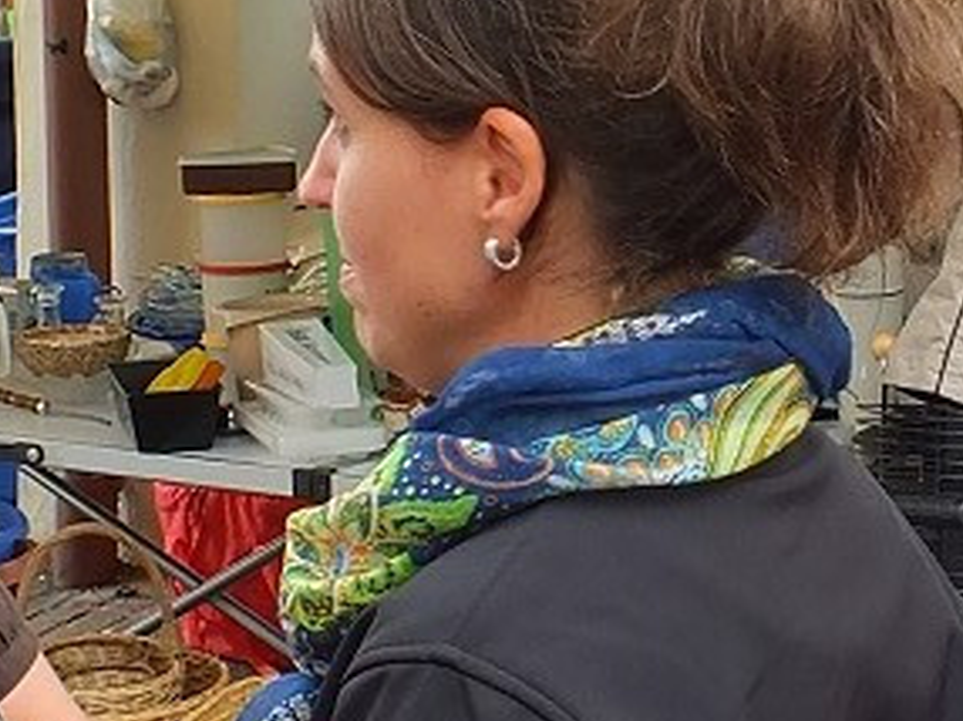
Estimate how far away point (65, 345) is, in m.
5.46
